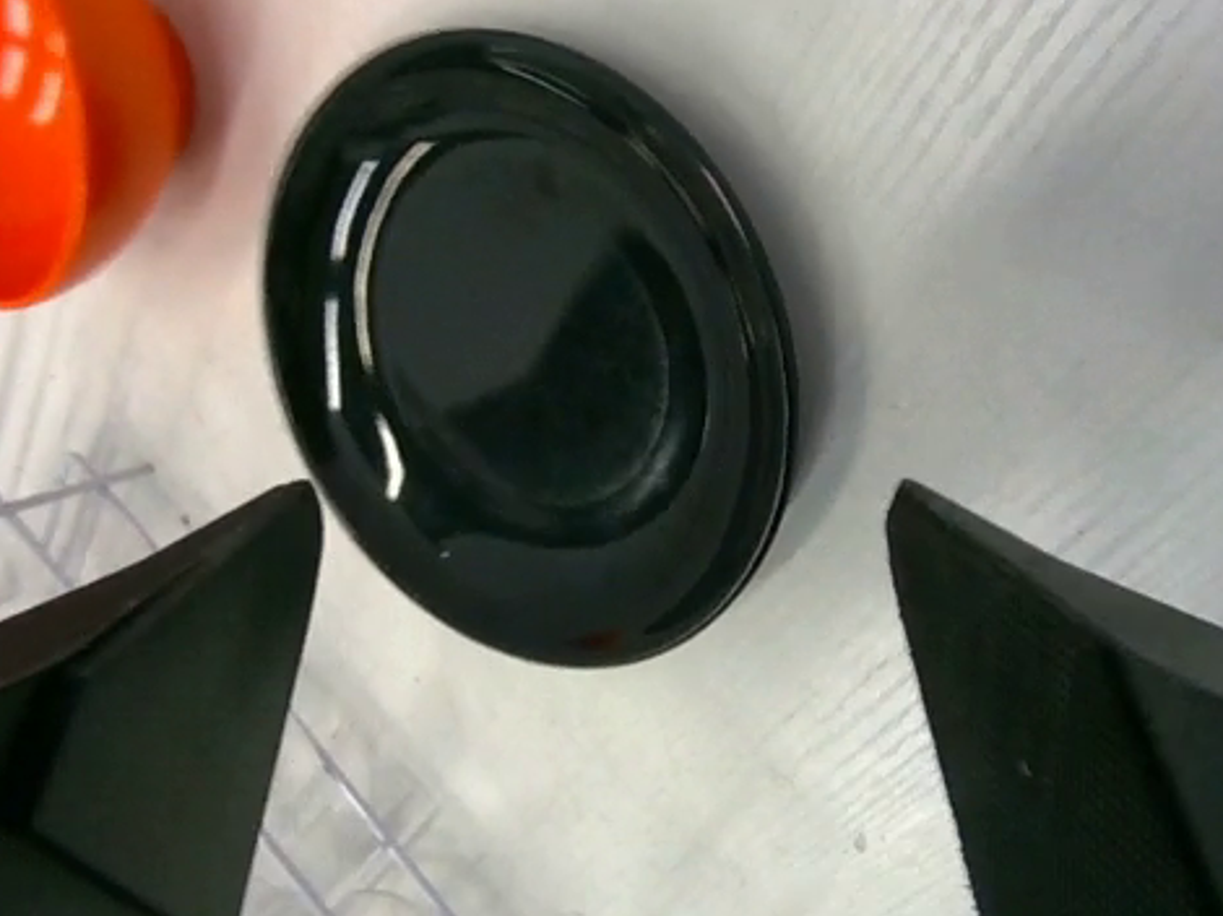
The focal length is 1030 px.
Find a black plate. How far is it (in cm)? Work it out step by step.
Position in the image: (529, 344)
Opposite edges: (427, 38), (634, 658)
Size in the image = sqrt((634 - 427)^2 + (658 - 38)^2) = 654 px
Real size ≈ 14.5 cm
Depth = focal length * real size / size in the image = 1030 * 14.5 / 654 = 22.8 cm
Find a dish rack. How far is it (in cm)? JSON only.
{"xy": [79, 524], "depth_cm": 39.2}
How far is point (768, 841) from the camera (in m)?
0.249
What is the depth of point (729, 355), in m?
0.207
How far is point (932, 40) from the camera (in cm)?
18.1
